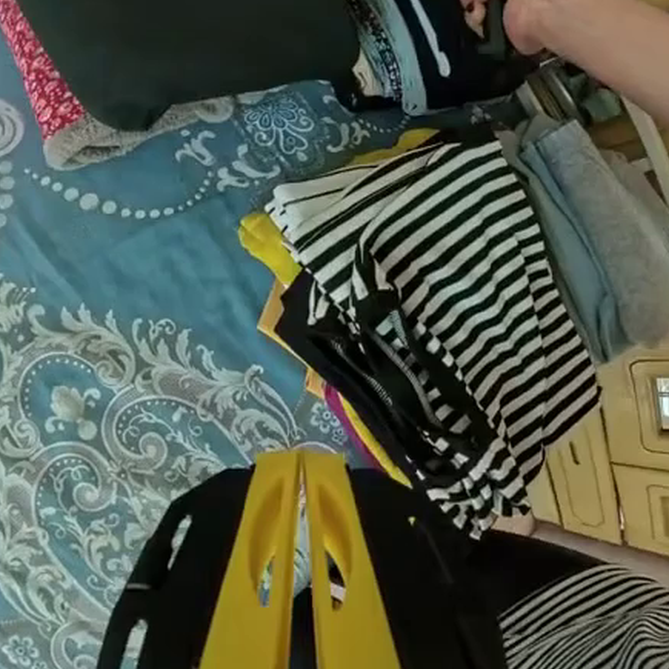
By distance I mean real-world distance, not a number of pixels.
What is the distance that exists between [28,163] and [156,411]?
1.032ft

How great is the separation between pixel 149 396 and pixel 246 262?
0.603ft

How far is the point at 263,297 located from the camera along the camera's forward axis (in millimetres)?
497

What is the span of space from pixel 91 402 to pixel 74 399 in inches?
0.71

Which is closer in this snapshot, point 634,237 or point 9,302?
point 9,302

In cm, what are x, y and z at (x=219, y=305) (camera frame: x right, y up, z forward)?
(-12.5, 3.5, 47.3)

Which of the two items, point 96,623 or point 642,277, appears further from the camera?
point 642,277

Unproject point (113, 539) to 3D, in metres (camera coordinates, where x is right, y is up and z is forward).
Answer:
(-0.235, -0.202, 0.378)

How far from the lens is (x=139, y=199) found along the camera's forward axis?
447mm

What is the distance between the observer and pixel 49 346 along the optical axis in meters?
0.38

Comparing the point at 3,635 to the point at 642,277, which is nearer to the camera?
the point at 3,635

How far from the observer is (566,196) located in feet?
1.85

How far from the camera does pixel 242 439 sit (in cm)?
46.2

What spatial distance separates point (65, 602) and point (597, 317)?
751mm

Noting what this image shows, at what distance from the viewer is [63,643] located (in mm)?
324

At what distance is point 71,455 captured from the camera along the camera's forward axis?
0.38m

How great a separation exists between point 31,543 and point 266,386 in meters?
0.31

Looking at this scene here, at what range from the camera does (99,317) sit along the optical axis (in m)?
0.41

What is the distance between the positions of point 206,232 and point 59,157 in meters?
0.19

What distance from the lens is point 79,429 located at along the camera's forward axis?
1.258 feet

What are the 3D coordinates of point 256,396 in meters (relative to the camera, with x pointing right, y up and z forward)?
(-0.088, -0.067, 0.478)
